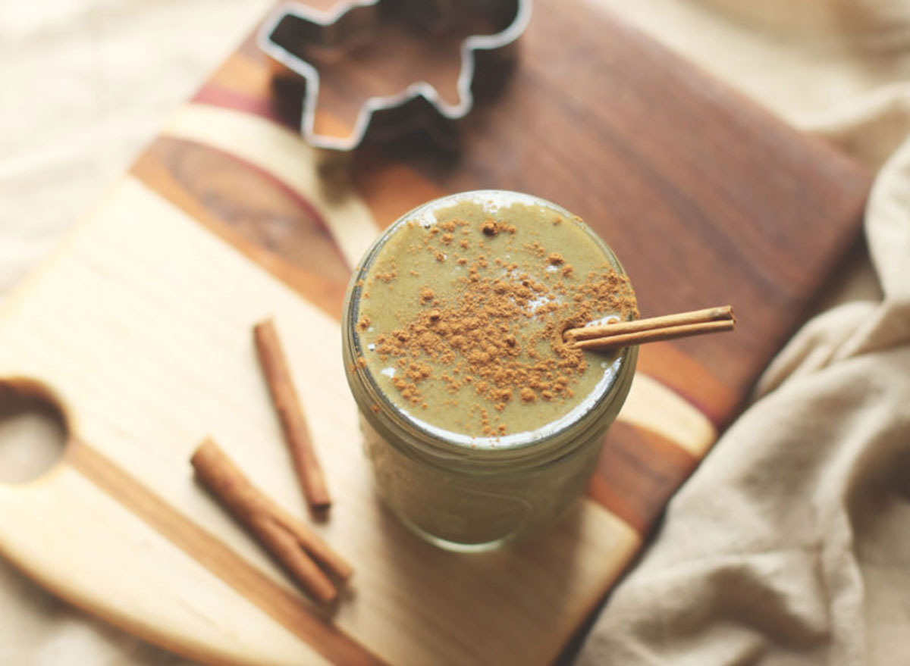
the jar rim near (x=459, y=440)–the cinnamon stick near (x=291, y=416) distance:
10 cm
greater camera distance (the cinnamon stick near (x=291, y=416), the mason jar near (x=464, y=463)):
the cinnamon stick
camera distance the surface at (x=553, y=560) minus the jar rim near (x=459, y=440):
7 cm
